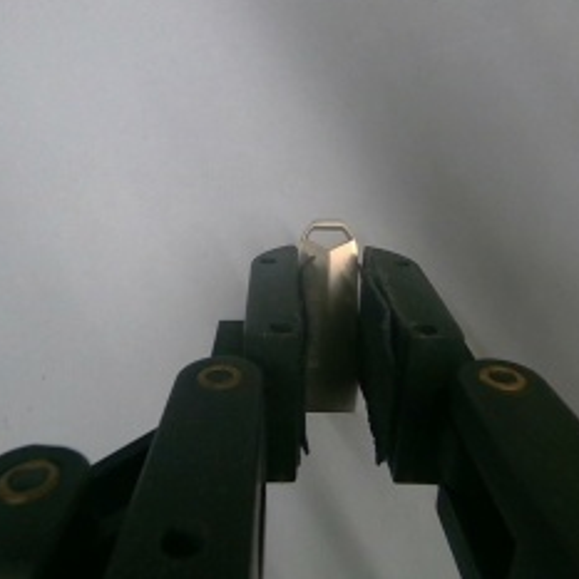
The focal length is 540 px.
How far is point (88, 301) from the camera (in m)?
0.128
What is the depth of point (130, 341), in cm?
12.6
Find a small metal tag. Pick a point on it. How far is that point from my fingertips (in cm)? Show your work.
Where the fingertips would meet: pixel (329, 322), depth ≈ 11.2 cm
Small metal tag: pixel (326, 262), depth ≈ 9.3 cm
Forward = object depth − fingertip depth = 9.3 − 11.2 = -1.9 cm
Right of the fingertips ≈ -0.2 cm
Down from the fingertips ≈ -1.2 cm
Total distance = √(forward² + right² + down²) = √((-1.9)² + (-0.2)² + (-1.2)²) = 2.3 cm
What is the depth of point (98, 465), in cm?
6.7
